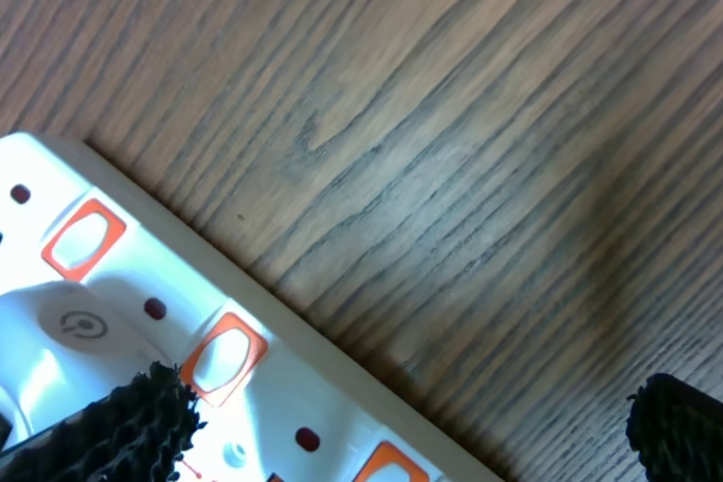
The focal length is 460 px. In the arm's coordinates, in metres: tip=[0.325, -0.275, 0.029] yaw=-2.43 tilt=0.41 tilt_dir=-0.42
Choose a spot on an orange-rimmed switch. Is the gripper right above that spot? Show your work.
Orange-rimmed switch: at (93, 230)
Going straight down, the gripper lands at: (447, 341)
Offset right in the image ≈ -0.099 m
Offset up in the image ≈ 0.032 m
Image right, in the arm's axes = (cos(yaw), sin(yaw)) = (cos(-2.43), sin(-2.43)) = (-0.757, -0.653)
Image up, in the arm's axes = (-sin(yaw), cos(yaw)) = (0.653, -0.757)
Move = offset right × image right + offset up × image up = -0.099 × (-0.757, -0.653) + 0.032 × (0.653, -0.757) = (0.096, 0.040) m
Target = tip + move = (0.325, -0.275) + (0.096, 0.040) = (0.421, -0.235) m
Distance to move = √(0.096² + 0.040²) = 0.104 m
Lined up (within 0.02 m)? 0.104 ≥ 0.02, so no
